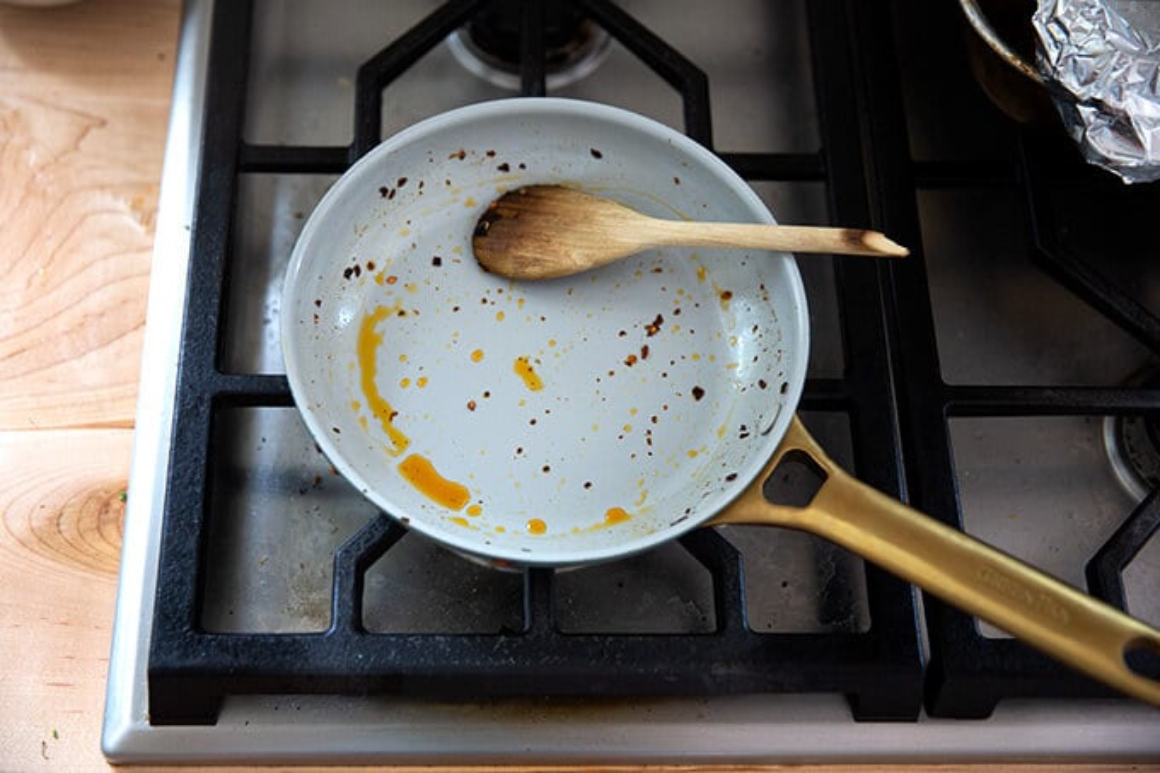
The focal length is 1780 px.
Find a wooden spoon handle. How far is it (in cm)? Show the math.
Location: (770, 238)
Edges: (637, 234), (906, 251)
Span in pixels = sqrt((906 - 637)**2 + (251 - 234)**2) = 270 px
True span ~ 12.4 cm
Distance = focal length * true span / span in pixels = 1780 * 12.4 / 270 = 81.7 cm
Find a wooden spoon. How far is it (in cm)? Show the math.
Location: (625, 231)
Edges: (475, 234), (908, 251)
Span in pixels = sqrt((908 - 475)**2 + (251 - 234)**2) = 433 px
True span ~ 20.8 cm
Distance = focal length * true span / span in pixels = 1780 * 20.8 / 433 = 85.5 cm
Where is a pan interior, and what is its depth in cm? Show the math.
Location: (539, 355)
Edges: (289, 284), (795, 401)
Span in pixels = sqrt((795 - 289)**2 + (401 - 284)**2) = 519 px
True span ~ 24.8 cm
Distance = focal length * true span / span in pixels = 1780 * 24.8 / 519 = 85.1 cm
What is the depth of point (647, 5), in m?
0.963
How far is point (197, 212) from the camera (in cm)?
85.6
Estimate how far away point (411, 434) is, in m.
0.838
